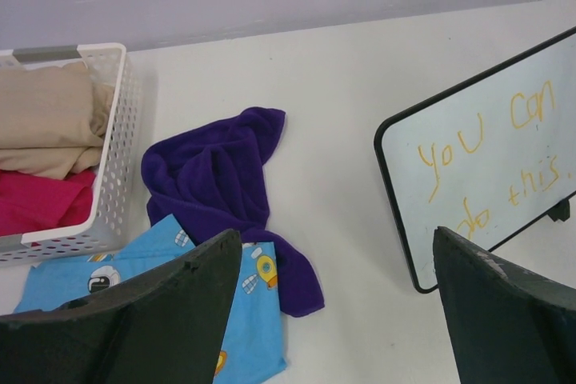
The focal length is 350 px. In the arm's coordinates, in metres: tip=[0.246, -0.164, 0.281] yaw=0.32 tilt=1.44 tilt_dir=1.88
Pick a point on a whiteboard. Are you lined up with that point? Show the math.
Whiteboard: at (486, 151)
Spot straight below the gripper: (328, 339)
Error right in the image ≈ 0.157 m
Error up in the image ≈ 0.156 m
Image right, in the arm's axes = (cos(yaw), sin(yaw)) = (cos(0.32), sin(0.32)) = (0.949, 0.315)
Image up, in the arm's axes = (-sin(yaw), cos(yaw)) = (-0.315, 0.949)
Move = error right × image right + error up × image up = 0.157 × (0.949, 0.315) + 0.156 × (-0.315, 0.949) = (0.100, 0.197) m
Goal = tip + move = (0.246, -0.164) + (0.100, 0.197) = (0.346, 0.033) m
Length of the move = √(0.100² + 0.197²) = 0.221 m
Lined up (within 0.02 m)? 0.221 ≥ 0.02, so no
